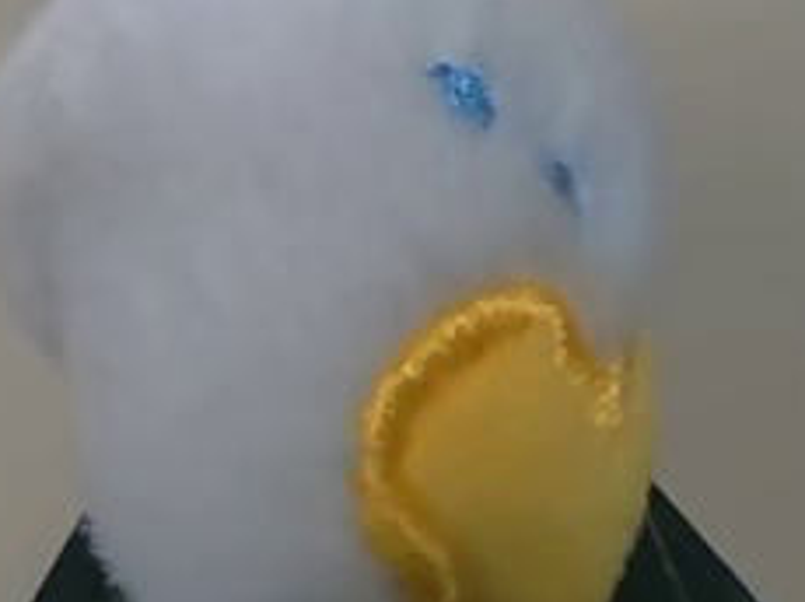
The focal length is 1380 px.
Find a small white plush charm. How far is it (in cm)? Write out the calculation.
Location: (313, 141)
Edges: (94, 529), (641, 342)
Apparent size = sqrt((641 - 94)^2 + (529 - 342)^2) = 578 px
Real size: about 2.8 cm
Distance = focal length * real size / apparent size = 1380 * 2.8 / 578 = 6.7 cm
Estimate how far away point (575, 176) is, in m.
0.069
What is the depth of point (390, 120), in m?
0.063
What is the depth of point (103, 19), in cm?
6.8
